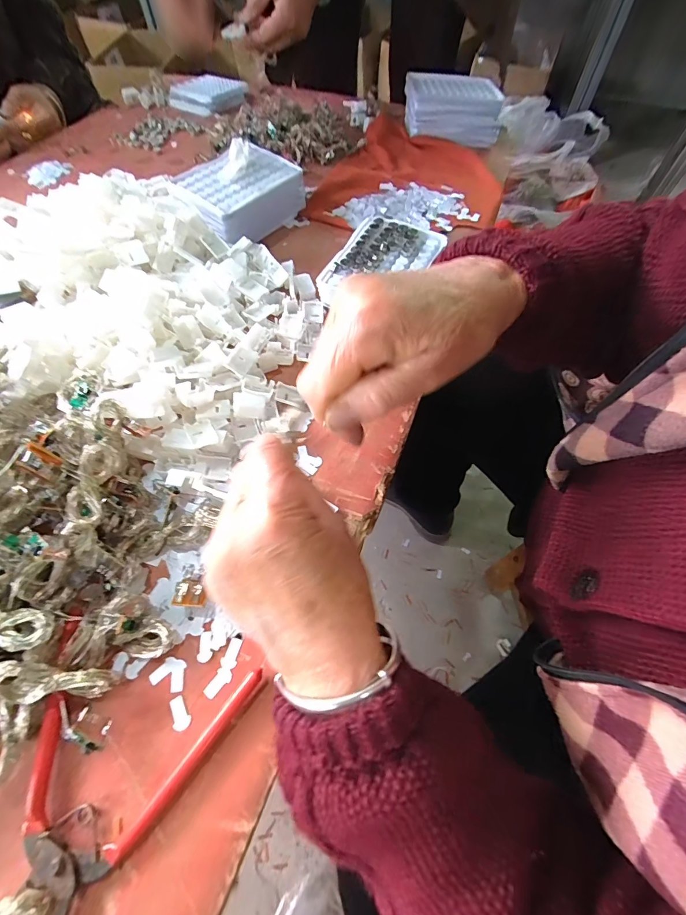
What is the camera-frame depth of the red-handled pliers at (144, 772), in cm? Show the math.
Edges: (252, 650), (73, 888)
Actual size across the line of sight ≈ 16.2 cm
Size in pixels = √((252 - 73)² + (888 - 650)²) = 298 px
Focal length ≈ 380 px
Depth = focal length × actual size / size in pixels = 380 × 16.2 / 298 = 20.7 cm
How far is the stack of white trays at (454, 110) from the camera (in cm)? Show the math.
Edges: (405, 105), (503, 105)
Actual size across the line of sight ≈ 14.7 cm
Size in pixels = 503 - 405 = 98 px
Depth = focal length × actual size / size in pixels = 380 × 14.7 / 98 = 57.0 cm
